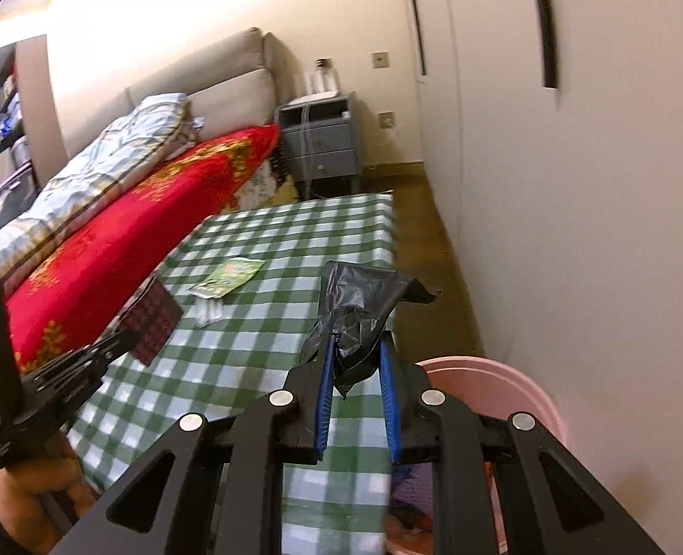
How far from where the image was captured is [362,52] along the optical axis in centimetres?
120.2

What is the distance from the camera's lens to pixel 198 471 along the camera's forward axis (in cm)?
5.2

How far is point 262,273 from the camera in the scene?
1.629 ft

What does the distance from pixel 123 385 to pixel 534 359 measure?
58.8 centimetres

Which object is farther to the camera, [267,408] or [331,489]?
[331,489]

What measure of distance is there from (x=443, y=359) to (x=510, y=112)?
350 millimetres

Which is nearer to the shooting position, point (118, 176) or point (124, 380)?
point (124, 380)

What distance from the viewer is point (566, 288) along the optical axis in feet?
0.811

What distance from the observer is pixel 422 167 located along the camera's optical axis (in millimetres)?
1536

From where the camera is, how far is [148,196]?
662 mm

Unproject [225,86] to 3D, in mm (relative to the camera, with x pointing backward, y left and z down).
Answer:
(-1131, 569, -907)

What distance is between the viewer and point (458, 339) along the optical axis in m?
0.704

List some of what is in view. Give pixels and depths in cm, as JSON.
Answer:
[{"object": "pink bin", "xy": [497, 389], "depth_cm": 32.1}, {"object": "crumpled black plastic wrapper", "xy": [361, 306], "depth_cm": 12.7}]

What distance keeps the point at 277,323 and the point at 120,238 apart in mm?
410

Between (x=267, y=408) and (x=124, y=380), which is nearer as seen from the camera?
(x=267, y=408)

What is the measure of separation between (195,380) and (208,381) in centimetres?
2.0

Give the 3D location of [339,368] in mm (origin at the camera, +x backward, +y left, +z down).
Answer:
(-112, 1, 35)

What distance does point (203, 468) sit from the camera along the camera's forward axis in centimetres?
5.5
